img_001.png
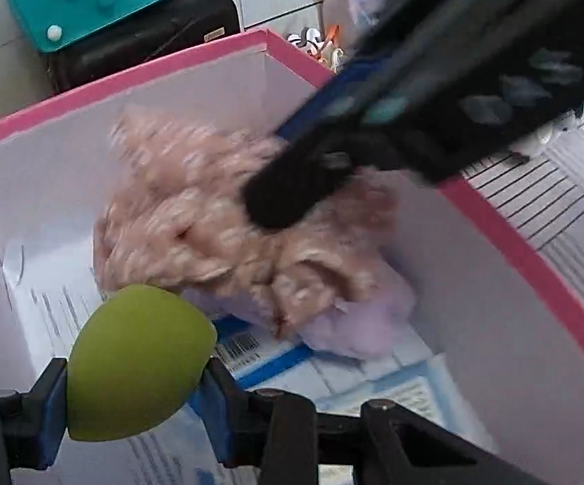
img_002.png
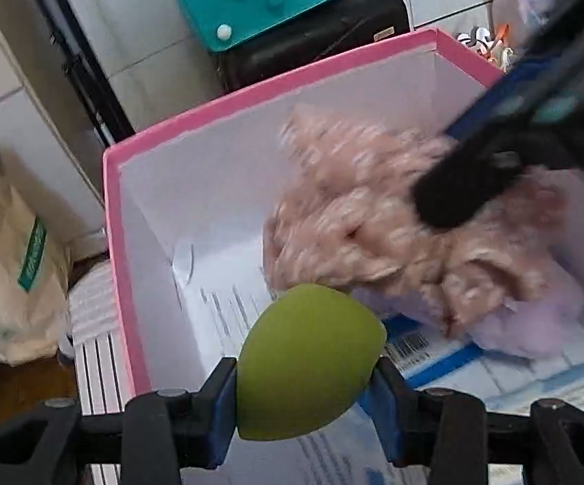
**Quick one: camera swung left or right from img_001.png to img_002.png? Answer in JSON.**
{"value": "left"}

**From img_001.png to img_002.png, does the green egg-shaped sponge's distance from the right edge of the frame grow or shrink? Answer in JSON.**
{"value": "shrink"}

